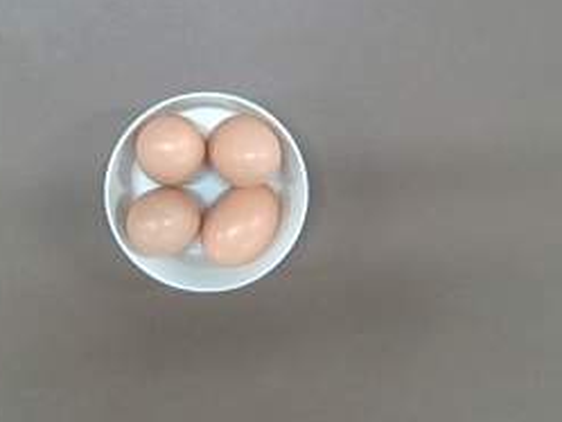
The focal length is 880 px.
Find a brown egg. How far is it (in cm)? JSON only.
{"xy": [242, 224], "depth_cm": 51.4}
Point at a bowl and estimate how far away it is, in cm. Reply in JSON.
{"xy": [186, 271], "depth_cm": 52.6}
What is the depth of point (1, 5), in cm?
54.2
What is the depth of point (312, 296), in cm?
57.0
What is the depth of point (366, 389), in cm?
57.8
